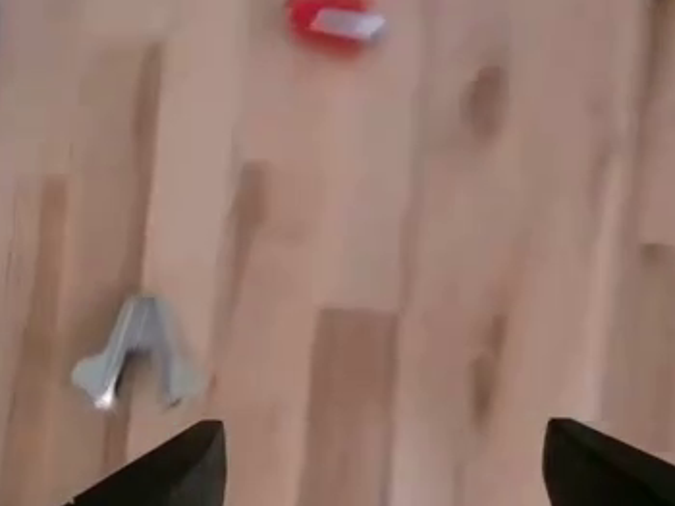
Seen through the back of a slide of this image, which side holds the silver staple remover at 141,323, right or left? right
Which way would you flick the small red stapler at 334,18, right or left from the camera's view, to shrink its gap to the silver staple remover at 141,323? left
